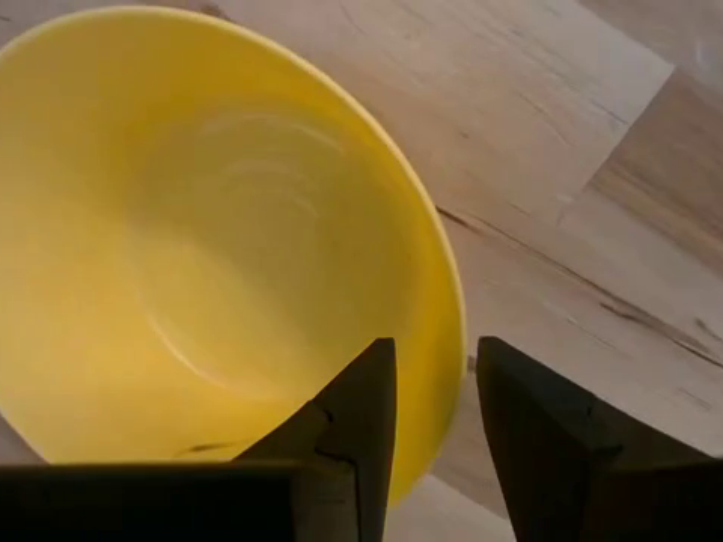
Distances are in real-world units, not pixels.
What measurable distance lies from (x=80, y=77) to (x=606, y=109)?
12.2cm

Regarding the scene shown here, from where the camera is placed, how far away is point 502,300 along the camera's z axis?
5.51 inches

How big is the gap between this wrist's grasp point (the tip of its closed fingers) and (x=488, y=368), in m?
0.017

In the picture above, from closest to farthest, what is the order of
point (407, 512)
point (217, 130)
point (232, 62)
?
point (232, 62)
point (217, 130)
point (407, 512)

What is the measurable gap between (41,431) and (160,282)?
0.158 ft

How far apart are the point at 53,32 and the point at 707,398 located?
0.601 feet

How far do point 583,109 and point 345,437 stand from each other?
101mm

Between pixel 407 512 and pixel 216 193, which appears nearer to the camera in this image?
pixel 216 193

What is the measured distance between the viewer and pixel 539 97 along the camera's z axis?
120mm

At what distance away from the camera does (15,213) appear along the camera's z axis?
123 mm

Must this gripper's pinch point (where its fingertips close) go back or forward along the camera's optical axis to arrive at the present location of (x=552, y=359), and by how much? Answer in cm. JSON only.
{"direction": "forward", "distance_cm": 3.4}

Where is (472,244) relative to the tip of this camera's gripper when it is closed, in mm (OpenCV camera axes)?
(13, -27, 29)

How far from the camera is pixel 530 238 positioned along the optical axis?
5.21 inches

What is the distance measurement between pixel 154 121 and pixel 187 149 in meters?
0.011

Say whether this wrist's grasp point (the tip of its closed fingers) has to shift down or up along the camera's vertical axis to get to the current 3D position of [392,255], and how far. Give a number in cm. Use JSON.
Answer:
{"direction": "up", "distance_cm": 2.4}

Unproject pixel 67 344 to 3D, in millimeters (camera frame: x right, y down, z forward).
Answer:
(-78, 20, 135)

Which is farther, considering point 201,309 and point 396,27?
point 201,309

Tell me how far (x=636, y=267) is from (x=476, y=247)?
1.71 inches

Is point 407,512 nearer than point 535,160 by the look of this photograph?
No

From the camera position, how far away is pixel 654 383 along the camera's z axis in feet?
0.446

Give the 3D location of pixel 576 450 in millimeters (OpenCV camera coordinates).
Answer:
(27, 22, 58)

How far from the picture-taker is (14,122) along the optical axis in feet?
0.366

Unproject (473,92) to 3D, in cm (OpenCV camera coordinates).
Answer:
(2.9, -4.6, 12.4)

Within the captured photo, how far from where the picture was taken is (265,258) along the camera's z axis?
0.145 meters

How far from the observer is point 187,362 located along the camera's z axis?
0.506ft

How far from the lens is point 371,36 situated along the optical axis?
126 mm

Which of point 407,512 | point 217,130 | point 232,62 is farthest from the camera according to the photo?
point 407,512
